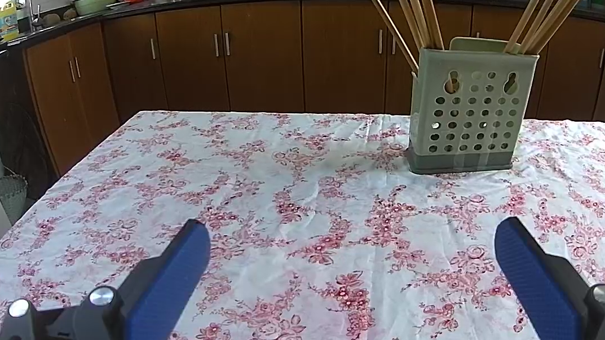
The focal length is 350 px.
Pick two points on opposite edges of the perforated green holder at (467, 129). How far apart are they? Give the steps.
Physical size ≈ 15.7 cm
Edges: (466, 171), (477, 38)
Size in pixels = √((477 − 466)² + (171 − 38)²) = 133 px
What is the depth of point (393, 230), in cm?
30.2
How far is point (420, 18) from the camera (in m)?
0.308
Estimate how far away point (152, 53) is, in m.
1.537
